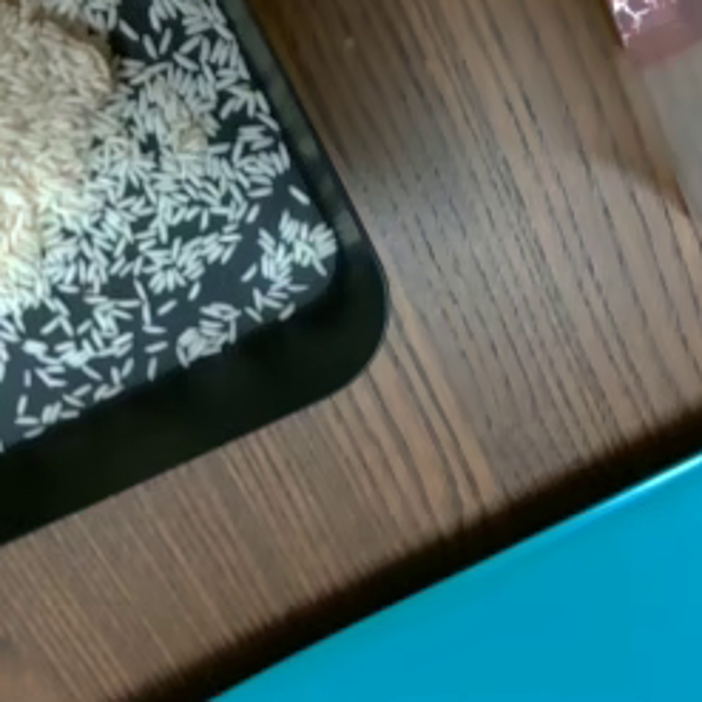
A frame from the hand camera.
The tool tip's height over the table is 168 millimetres.
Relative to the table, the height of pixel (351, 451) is 0 millimetres.
